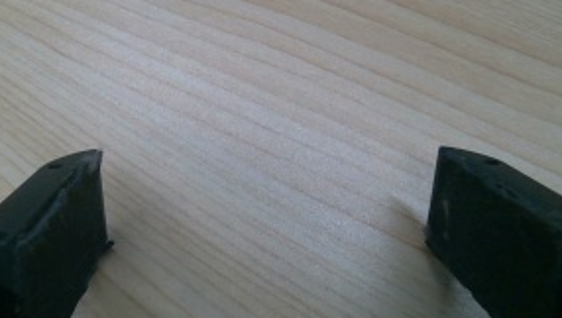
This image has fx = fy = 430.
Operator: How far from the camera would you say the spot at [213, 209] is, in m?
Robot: 0.110
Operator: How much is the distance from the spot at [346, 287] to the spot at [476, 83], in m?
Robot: 0.076
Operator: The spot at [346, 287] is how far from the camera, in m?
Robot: 0.106
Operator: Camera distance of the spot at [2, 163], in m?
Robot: 0.108
